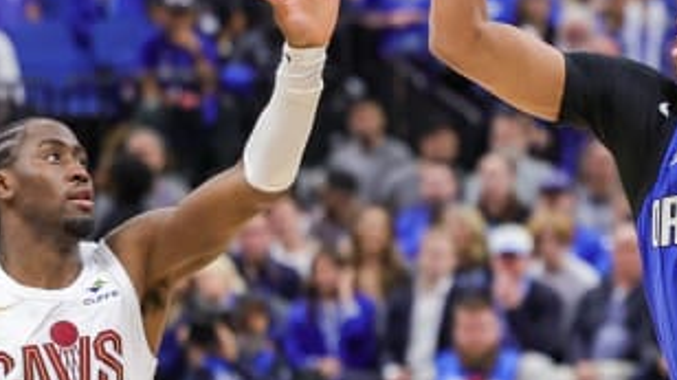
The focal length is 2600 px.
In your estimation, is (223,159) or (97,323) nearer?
(97,323)

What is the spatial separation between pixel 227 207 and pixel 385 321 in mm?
8768

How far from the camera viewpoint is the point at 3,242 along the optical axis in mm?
6685

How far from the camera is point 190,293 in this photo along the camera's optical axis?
49.8ft

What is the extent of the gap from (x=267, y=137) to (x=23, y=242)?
69 centimetres

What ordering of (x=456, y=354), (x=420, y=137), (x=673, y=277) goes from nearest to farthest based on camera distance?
(x=673, y=277), (x=456, y=354), (x=420, y=137)

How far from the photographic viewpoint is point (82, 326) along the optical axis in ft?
21.3

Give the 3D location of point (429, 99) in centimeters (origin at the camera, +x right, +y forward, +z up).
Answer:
(62, 1756, 61)

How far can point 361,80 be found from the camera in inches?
693

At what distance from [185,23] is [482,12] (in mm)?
11475

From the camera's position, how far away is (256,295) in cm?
1525

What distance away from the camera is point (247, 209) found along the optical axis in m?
6.51

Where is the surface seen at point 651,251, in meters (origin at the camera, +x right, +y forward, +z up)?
(0.73, 6.07, -0.14)

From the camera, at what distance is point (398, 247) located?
1584 centimetres

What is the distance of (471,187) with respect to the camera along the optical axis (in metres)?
16.6

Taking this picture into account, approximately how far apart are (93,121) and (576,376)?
13.8 feet

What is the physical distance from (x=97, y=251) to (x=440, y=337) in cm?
837

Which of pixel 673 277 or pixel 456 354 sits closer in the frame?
pixel 673 277

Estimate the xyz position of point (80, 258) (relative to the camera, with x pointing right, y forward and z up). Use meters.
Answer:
(-0.66, 6.67, -0.17)

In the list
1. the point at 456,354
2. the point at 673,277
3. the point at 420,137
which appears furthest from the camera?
the point at 420,137

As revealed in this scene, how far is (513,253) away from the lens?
1514 cm

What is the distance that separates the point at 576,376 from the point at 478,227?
1.13 m

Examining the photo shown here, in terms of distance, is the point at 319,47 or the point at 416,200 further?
the point at 416,200
